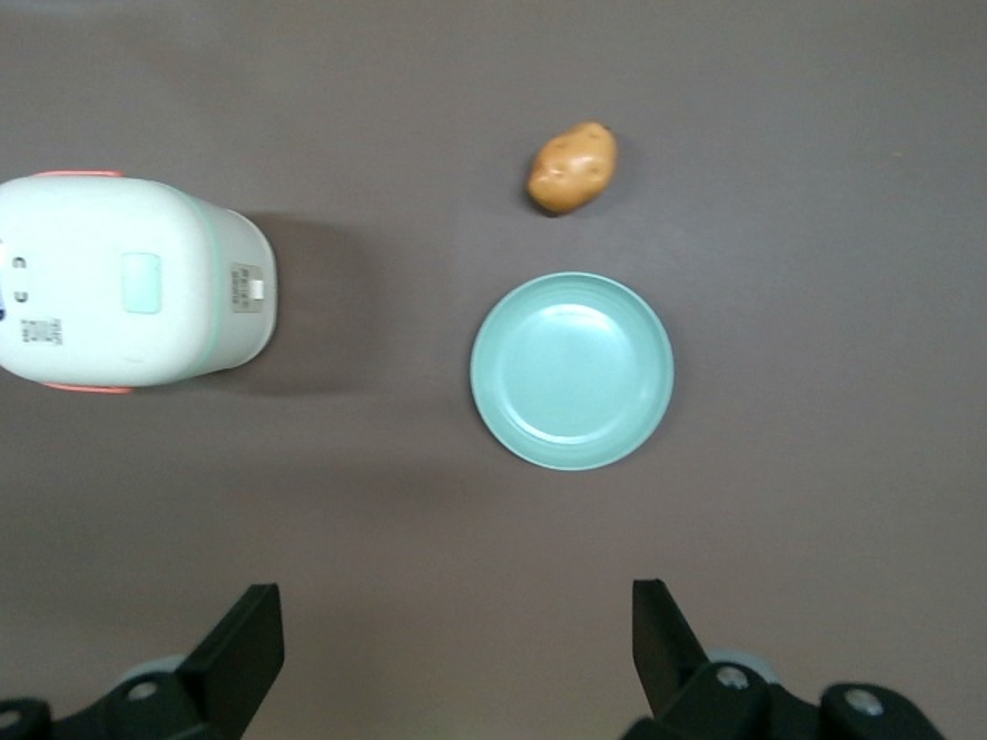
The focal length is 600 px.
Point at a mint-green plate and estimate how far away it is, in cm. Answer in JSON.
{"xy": [572, 370], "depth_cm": 60.7}
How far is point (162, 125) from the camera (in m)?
0.607
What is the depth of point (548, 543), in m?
0.635
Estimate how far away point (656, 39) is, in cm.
57.9
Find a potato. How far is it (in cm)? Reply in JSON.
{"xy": [572, 167], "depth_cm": 54.5}
